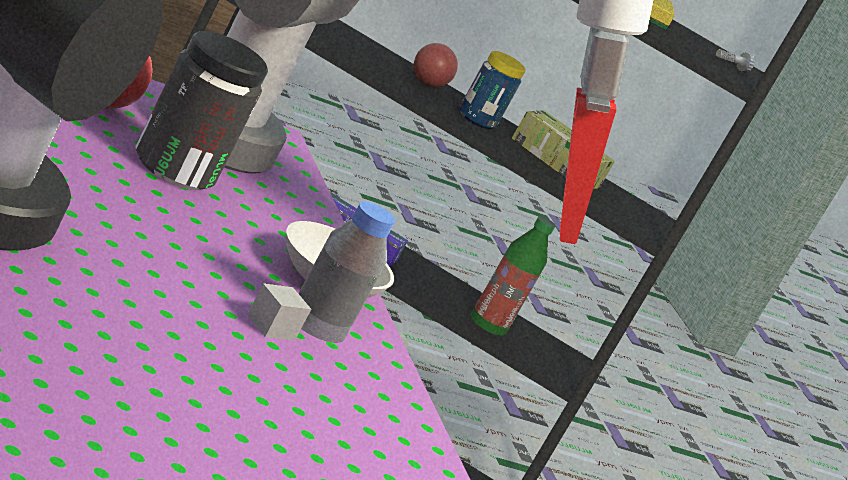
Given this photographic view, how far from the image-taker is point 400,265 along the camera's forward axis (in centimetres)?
327.0

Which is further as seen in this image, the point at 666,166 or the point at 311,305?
the point at 666,166

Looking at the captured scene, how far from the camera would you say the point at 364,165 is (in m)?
4.434

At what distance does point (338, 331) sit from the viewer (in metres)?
1.609

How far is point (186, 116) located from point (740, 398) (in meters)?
2.755

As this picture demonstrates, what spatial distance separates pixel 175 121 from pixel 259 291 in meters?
0.203

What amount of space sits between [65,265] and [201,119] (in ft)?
0.773

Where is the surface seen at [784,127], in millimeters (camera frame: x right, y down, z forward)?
(748, -233, 4411)

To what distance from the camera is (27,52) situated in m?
1.420

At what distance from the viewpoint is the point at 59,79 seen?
1.421 metres

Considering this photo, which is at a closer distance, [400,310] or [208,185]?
[208,185]

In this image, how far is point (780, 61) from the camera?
2.942m

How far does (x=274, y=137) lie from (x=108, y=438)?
21.59 inches

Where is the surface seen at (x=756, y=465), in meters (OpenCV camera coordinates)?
(0.630, 0.427, 4.027)

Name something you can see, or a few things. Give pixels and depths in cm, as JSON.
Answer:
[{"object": "jar", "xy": [202, 111], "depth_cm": 170.0}, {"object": "block", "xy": [279, 312], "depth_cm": 155.8}]

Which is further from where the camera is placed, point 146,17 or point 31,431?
point 146,17

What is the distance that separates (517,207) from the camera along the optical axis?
4667 mm

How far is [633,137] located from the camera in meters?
5.179
